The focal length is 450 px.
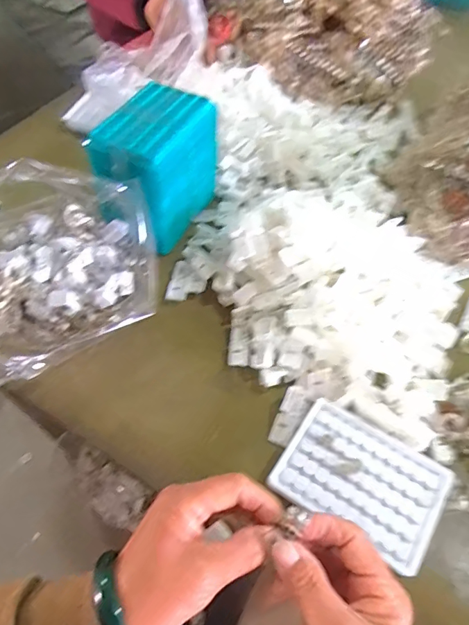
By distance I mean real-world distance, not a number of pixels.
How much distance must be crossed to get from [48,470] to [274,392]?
0.83 metres

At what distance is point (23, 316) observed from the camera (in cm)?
48.3

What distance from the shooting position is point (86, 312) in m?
0.48

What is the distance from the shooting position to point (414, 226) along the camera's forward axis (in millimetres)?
543

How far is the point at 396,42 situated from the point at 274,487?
671 millimetres

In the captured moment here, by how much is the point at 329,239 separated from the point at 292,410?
0.20 meters

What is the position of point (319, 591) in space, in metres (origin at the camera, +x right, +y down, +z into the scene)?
(0.049, 0.161, 0.261)

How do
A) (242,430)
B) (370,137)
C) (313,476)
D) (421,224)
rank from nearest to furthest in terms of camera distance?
(313,476), (242,430), (421,224), (370,137)

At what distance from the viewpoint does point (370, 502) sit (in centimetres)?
37.5

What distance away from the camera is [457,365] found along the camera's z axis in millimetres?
465

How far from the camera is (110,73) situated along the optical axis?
0.59 m

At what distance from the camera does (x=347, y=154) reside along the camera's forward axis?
2.085 feet

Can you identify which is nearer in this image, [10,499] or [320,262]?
[320,262]

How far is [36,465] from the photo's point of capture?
3.547ft

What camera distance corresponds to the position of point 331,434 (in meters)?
0.41

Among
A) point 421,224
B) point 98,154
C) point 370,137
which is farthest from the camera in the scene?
point 370,137

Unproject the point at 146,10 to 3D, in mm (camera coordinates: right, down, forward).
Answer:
(-152, -520, 779)

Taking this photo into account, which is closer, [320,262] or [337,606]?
[337,606]

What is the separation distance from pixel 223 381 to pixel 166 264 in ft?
0.55

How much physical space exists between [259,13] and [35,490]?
1083 millimetres

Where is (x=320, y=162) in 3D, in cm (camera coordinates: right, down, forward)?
(11.8, -20.6, 62.2)

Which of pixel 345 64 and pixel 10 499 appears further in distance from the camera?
pixel 10 499

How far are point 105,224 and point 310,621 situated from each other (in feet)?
1.37
